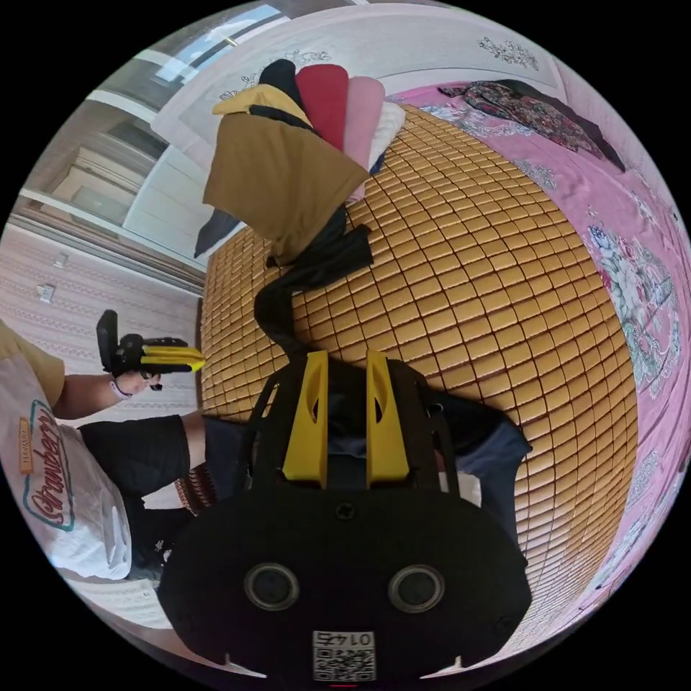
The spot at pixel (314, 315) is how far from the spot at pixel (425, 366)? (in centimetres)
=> 16 centimeters.
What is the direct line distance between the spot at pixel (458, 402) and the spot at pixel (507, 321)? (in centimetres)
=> 10 centimeters.
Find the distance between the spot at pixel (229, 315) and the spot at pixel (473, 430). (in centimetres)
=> 42 centimeters.
